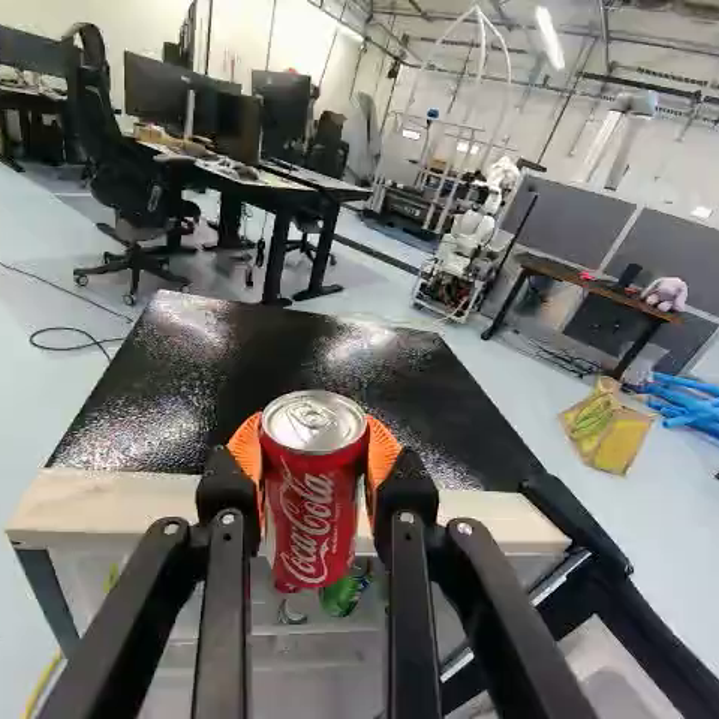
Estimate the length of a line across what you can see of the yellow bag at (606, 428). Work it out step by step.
True size ≈ 31.7 cm
Edge pixels: (581, 454), (628, 408)
Size in pixels = √((628 − 581)² + (454 − 408)²) = 66 px
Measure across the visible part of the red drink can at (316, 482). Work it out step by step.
True size ≈ 11.3 cm
Edge pixels: (312, 391), (322, 587)
Size in pixels = √((322 − 312)² + (587 − 391)²) = 196 px
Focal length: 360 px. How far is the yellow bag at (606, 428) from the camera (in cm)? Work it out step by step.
Distance = focal length × true size / size in pixels = 360 × 31.7 / 66 = 172.9 cm
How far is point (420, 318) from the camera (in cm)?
289.3
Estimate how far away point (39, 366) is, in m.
1.47
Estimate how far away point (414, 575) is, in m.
0.11
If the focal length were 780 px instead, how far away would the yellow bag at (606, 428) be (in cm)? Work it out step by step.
Distance = focal length × true size / size in pixels = 780 × 31.7 / 66 = 374.6 cm
